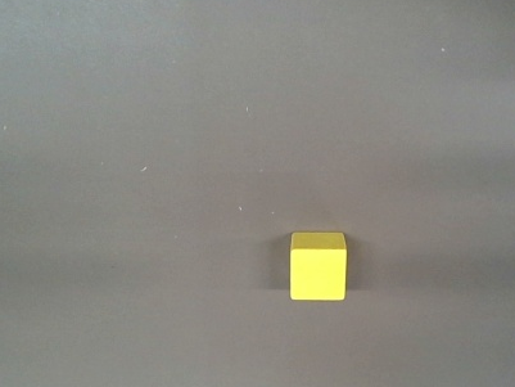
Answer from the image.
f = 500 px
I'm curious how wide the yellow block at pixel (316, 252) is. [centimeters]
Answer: roughly 5 cm
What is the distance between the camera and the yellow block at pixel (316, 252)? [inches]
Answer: roughly 17 in
